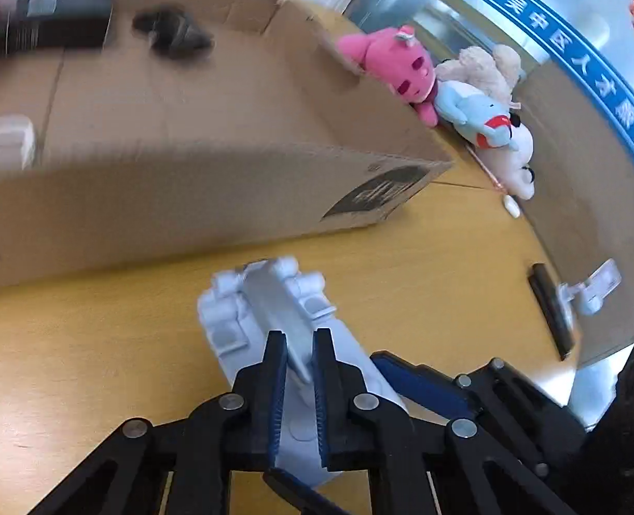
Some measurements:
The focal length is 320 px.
Seen from the camera, the spot at x=341, y=30 lies further off than the spot at x=364, y=83 by about 42 cm.
Seen from the camera, the spot at x=122, y=140 lies further off than the spot at x=203, y=393 by about 4 cm.
The distance between the lens and the spot at x=167, y=284 is 15 cm.
From the lens, the spot at x=272, y=185 is about 13 cm away.
